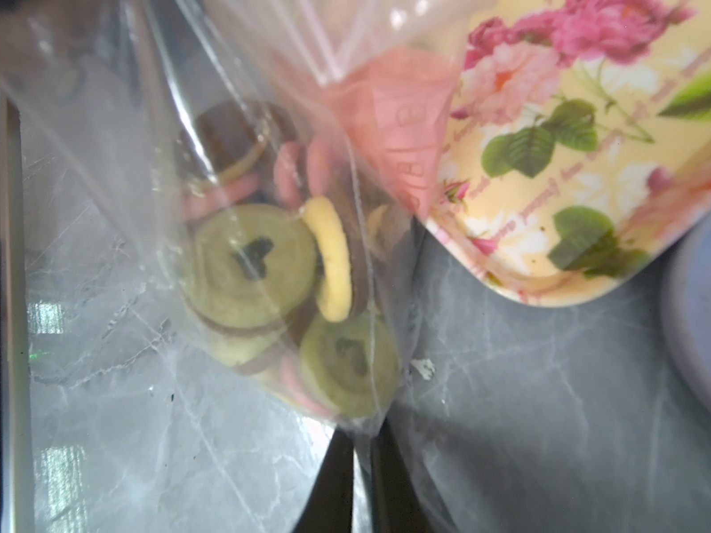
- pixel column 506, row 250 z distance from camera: 4 inches
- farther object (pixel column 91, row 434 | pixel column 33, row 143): pixel column 33, row 143
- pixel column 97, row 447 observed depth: 6 inches
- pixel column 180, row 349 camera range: 6 inches
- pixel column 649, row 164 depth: 3 inches
